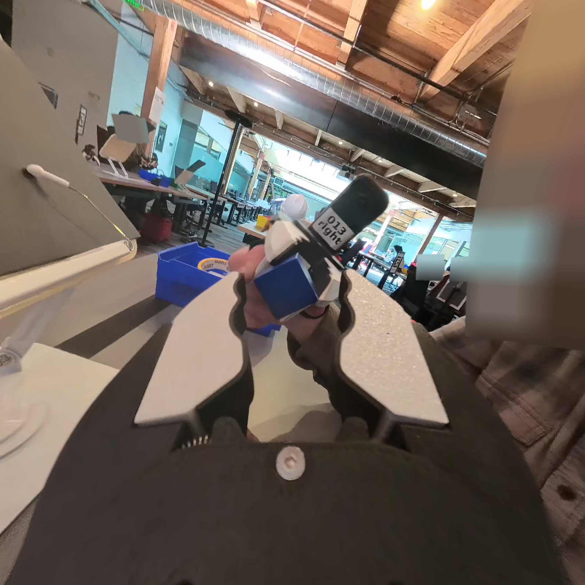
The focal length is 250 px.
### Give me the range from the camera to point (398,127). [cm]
About 346.3 cm

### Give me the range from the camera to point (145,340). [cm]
About 40.5 cm

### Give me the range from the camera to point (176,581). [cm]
About 3.6 cm

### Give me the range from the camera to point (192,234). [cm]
About 399.8 cm

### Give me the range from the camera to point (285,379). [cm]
About 44.8 cm

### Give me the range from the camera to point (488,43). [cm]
About 231.0 cm

